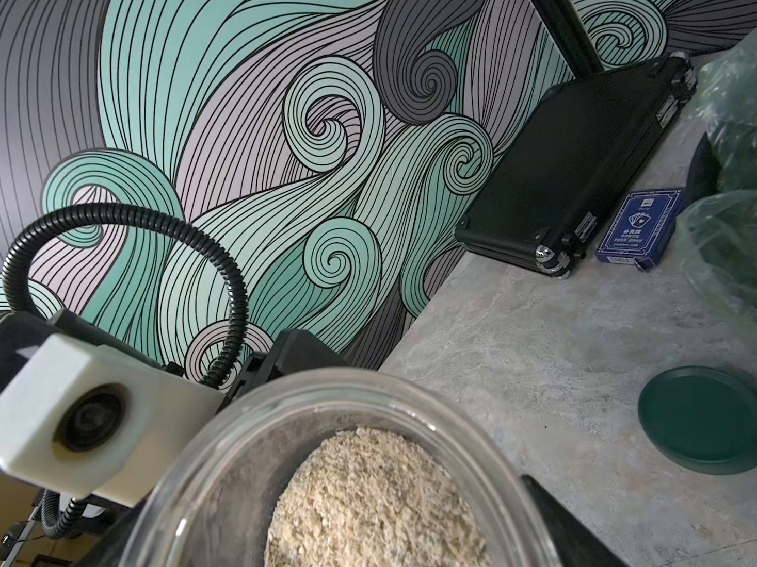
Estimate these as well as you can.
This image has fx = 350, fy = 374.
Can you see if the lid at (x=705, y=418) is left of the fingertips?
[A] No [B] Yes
[A] No
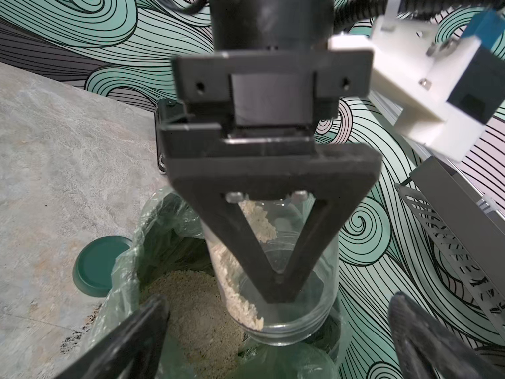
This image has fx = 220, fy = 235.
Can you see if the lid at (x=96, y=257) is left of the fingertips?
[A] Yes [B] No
[A] Yes
